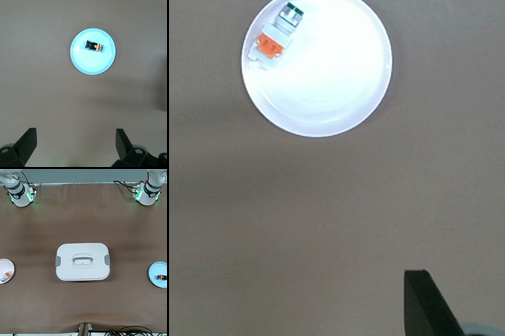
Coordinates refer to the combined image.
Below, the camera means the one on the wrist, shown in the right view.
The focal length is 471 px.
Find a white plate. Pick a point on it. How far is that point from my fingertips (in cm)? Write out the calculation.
Where the fingertips would meet: pixel (265, 280), depth ≈ 16.4 cm
White plate: pixel (337, 77), depth ≈ 58.7 cm
Forward = object depth − fingertip depth = 58.7 − 16.4 = 42.3 cm
Right of the fingertips ≈ 6.1 cm
Down from the fingertips ≈ -10.1 cm
Total distance = √(forward² + right² + down²) = √(42.3² + 6.1² + (-10.1)²) = 43.9 cm
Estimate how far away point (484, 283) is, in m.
0.621
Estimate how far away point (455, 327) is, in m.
0.114
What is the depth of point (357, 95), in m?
0.588
